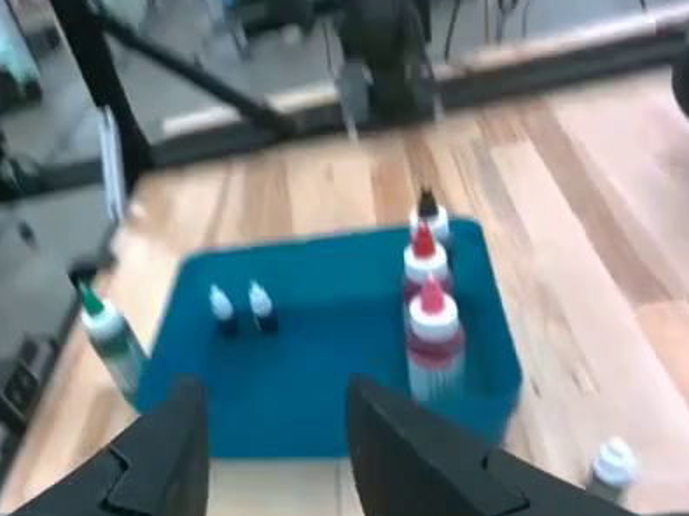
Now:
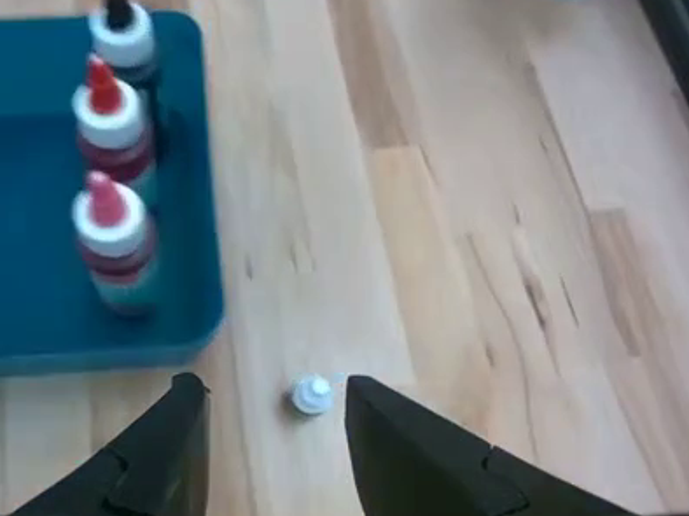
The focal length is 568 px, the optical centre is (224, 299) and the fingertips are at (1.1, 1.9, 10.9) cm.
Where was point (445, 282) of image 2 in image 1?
out of view
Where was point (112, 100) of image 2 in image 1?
[431, 250]
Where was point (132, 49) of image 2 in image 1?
[438, 230]
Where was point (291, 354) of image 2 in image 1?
[584, 447]
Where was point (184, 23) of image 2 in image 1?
[468, 226]
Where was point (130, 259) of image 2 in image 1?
[447, 346]
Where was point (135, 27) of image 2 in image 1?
[439, 218]
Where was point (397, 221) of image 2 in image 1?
[676, 353]
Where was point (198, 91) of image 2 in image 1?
[484, 263]
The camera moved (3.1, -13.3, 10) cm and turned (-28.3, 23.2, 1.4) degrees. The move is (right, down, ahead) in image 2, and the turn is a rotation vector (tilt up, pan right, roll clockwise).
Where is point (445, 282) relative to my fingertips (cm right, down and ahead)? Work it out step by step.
In image 1: out of view, so can't triangulate
Depth by eye ≈ 32.9 cm
Right of the camera = (x − centre x) × depth ÷ focal length = (445 − 224) × 32.9 ÷ 568 = 12.8 cm
Down from the camera = (y − centre y) × depth ÷ focal length = (282 − 299) × 32.9 ÷ 568 = -1.0 cm
Offset = (right, down, depth) − fingertips = (12.8, -1.0, 32.9) − (1.1, 1.9, 10.9) = (11.7, -2.9, 22.0) cm
Between the fingers? no
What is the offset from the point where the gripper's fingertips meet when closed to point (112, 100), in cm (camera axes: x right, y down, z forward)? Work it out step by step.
In image 1: (431, 250)
Lens distortion: small
With the camera's turn undone = (431, 250) rotated by (28.3, -23.2, -1.4) degrees = (198, -65)
Disparity in y = -65 − 100 = -165 px
Pixels from centre = -65 − 299 = -364 px
Depth = (focal length × move down − pixels from centre × move ahead) ÷ disparity = (568 × (-13.3) − (-364) × 10) ÷ (-165) = (-7554.4 − (-3640)) ÷ (-165) = -3914.4 ÷ (-165) = 23.7 cm
Right of the camera = (x − centre x) × depth ÷ focal length = (112 − 224) × 23.7 ÷ 568 = -4.7 cm
Down from the camera = (y − centre y) × depth ÷ focal length = (100 − 299) × 23.7 ÷ 568 = -8.3 cm
Offset = (right, down, depth) − fingertips = (-4.7, -8.3, 23.7) − (1.1, 1.9, 10.9) = (-5.8, -10.2, 12.8) cm
Between the fingers? no
